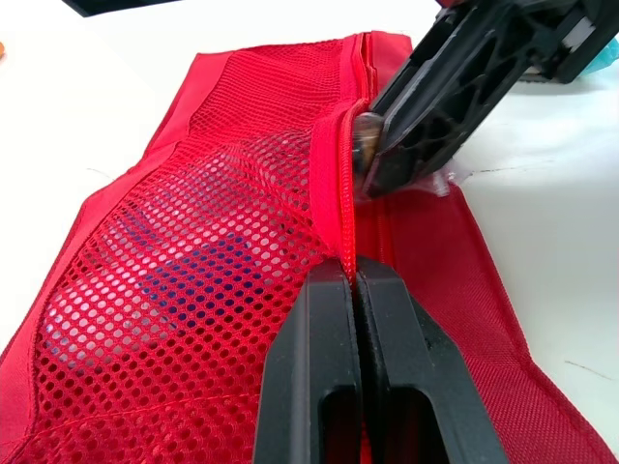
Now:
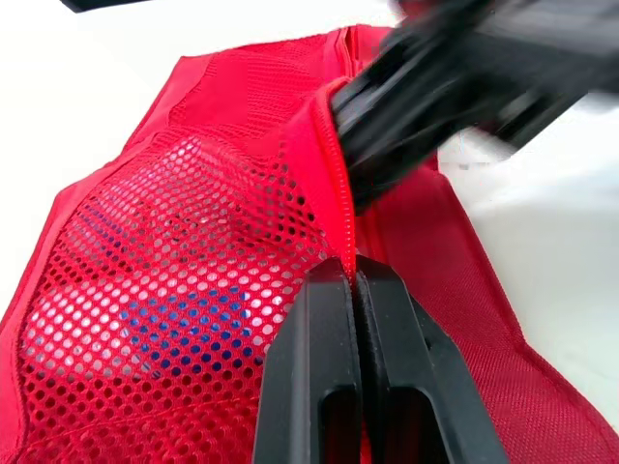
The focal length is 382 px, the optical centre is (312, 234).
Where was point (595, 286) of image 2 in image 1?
[606, 235]
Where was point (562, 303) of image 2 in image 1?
[577, 248]
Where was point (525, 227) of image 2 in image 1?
[544, 189]
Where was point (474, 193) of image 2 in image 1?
[497, 162]
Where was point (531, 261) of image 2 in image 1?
[549, 216]
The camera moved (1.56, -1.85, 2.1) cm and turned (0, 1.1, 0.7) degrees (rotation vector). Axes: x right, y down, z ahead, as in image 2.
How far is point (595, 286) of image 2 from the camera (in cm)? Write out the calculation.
Same point in image 1: (606, 235)
Lens distortion: small
With the camera's turn undone = (606, 235) rotated by (0, -1.1, -0.7) degrees = (594, 231)
Disparity in y = 231 - 286 = -55 px
Pixels from centre = 231 - 234 = -3 px
Depth = (focal length × move down - pixels from centre × move ahead) / disparity = (382 × (-1.85) - (-3) × 2.1) / (-55) = (-706.7 - (-6.3)) / (-55) = -700.4 / (-55) = 12.7 cm
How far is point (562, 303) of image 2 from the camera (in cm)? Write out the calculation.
Same point in image 1: (577, 248)
Lens distortion: small
With the camera's turn undone = (577, 248) rotated by (0, -1.1, -0.7) degrees = (566, 245)
Disparity in y = 245 - 303 = -58 px
Pixels from centre = 245 - 234 = 11 px
Depth = (focal length × move down - pixels from centre × move ahead) / disparity = (382 × (-1.85) - 11 × 2.1) / (-58) = (-706.7 - 23.1) / (-58) = -729.8 / (-58) = 12.6 cm
